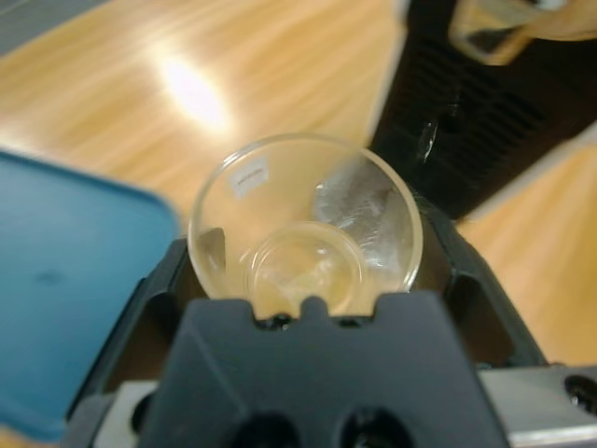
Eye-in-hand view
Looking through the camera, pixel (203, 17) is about 282 mm away.
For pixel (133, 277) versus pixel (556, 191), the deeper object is pixel (556, 191).
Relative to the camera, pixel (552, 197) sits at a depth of 229 mm.
